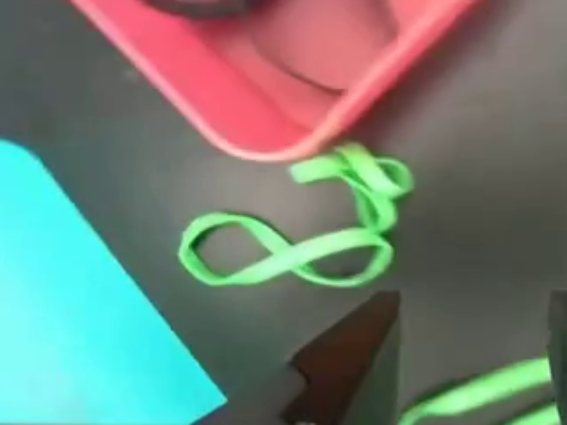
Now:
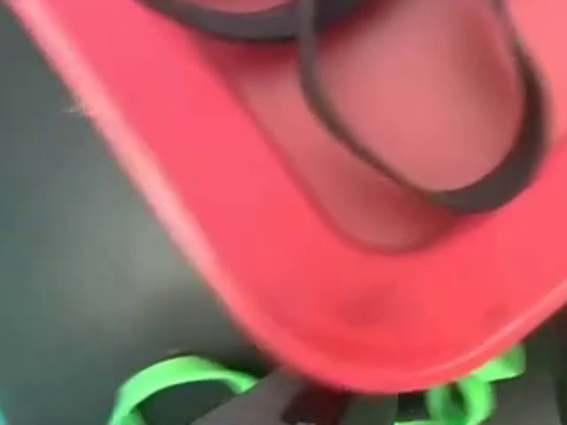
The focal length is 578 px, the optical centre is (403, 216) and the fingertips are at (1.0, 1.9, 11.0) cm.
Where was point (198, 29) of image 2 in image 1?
[184, 16]
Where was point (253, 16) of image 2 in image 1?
[213, 2]
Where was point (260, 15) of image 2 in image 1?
[217, 0]
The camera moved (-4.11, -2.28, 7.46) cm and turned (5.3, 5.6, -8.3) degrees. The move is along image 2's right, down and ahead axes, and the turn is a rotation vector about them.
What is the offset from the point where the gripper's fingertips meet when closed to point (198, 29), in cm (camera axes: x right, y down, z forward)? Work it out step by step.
In image 1: (184, 16)
Lens distortion: small
Without the rotation = (184, 16) rotated by (-5.3, -5.6, 8.3) degrees = (153, 34)
Shift in x = 153 - 198 = -45 px
Pixels from centre = 153 - 403 = -250 px
Depth = (focal length · move right - pixels from centre · move ahead) / shift = (578 · (-4.11) - (-250) · 7.46) / (-45) = (-2375.58 - (-1865)) / (-45) = -510.58 / (-45) = 11.3 cm
Right of the camera = (x - centre x) · depth / focal length = (198 - 403) · 11.3 / 578 = -4.0 cm
Down from the camera = (y - centre y) · depth / focal length = (29 - 216) · 11.3 / 578 = -3.7 cm
Offset = (right, down, depth) - fingertips = (-4.0, -3.7, 11.3) - (1.0, 1.9, 11.0) = (-5.0, -5.6, 0.3) cm
Between the fingers? no
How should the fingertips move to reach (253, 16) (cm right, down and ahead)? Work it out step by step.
In image 1: (213, 2)
Lens distortion: small
Without the rotation = (213, 2) rotated by (-5.3, -5.6, 8.3) degrees = (185, 26)
Shift in x = 185 - 253 = -68 px
Pixels from centre = 185 - 403 = -218 px
Depth = (focal length · move right - pixels from centre · move ahead) / shift = (578 · (-4.11) - (-218) · 7.46) / (-68) = (-2375.58 - (-1626.28)) / (-68) = -749.3 / (-68) = 11.0 cm
Right of the camera = (x - centre x) · depth / focal length = (253 - 403) · 11.0 / 578 = -2.9 cm
Down from the camera = (y - centre y) · depth / focal length = (16 - 216) · 11.0 / 578 = -3.8 cm
Offset = (right, down, depth) - fingertips = (-2.9, -3.8, 11.0) - (1.0, 1.9, 11.0) = (-3.9, -5.7, 0.0) cm
Between the fingers? no
